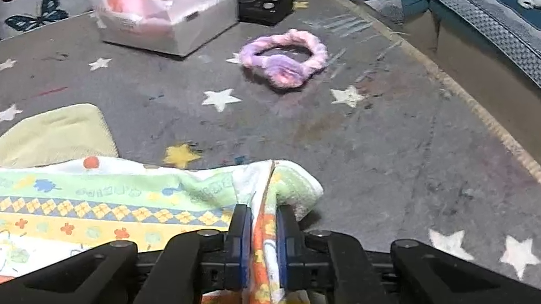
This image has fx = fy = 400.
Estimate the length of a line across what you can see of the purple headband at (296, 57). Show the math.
True size ≈ 6.1 cm
Opposite edges: (249, 70), (327, 50)
Size in pixels = √((327 - 249)² + (70 - 50)²) = 81 px
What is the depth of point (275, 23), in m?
0.364
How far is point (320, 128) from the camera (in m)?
0.239
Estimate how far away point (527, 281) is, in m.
0.137
